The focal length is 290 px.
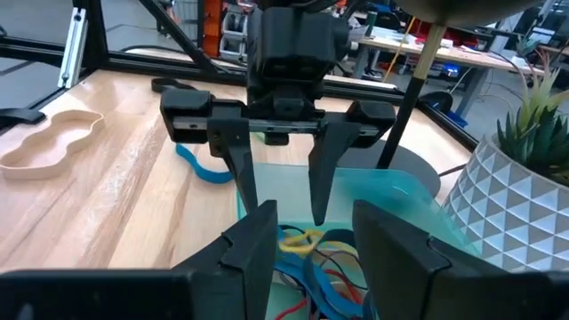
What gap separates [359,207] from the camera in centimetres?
9.9

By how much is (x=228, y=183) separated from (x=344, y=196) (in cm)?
13.7

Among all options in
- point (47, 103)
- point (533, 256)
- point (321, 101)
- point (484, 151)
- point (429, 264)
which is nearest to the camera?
point (429, 264)

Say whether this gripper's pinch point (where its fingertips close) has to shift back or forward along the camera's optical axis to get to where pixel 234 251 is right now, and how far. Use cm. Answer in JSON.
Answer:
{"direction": "back", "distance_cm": 4.3}

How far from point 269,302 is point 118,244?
0.141 m

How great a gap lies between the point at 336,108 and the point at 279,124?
40.9cm

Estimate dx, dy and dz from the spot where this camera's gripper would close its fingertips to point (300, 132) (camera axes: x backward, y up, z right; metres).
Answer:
(-0.132, 0.044, 0.000)

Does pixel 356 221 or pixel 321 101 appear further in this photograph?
pixel 321 101

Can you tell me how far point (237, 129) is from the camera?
20.9cm

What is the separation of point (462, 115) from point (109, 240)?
331.3 centimetres

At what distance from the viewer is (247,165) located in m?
0.208

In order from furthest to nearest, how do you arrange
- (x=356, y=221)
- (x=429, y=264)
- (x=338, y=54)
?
1. (x=338, y=54)
2. (x=356, y=221)
3. (x=429, y=264)

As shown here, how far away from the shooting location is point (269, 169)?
0.304 metres

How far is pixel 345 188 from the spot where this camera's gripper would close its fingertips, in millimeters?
212

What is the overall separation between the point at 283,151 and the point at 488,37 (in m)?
4.423

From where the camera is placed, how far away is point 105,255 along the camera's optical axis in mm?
239

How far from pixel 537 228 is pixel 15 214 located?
0.439 m

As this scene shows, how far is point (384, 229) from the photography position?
7.9cm

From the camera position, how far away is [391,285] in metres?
0.075

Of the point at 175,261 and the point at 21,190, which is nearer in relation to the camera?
the point at 175,261

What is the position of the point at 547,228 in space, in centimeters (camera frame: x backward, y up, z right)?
(-21.8, -5.0, 19.8)

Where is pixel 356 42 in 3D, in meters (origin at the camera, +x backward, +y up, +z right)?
(-2.198, 0.921, 0.533)

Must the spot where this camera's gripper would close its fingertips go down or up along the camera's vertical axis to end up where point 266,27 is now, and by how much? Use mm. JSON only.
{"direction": "up", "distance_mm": 107}

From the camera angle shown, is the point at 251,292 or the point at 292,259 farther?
the point at 292,259

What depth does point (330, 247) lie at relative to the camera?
10.39 inches

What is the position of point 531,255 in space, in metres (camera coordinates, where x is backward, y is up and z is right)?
(-0.231, -0.074, 0.196)

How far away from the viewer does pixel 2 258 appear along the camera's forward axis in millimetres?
223
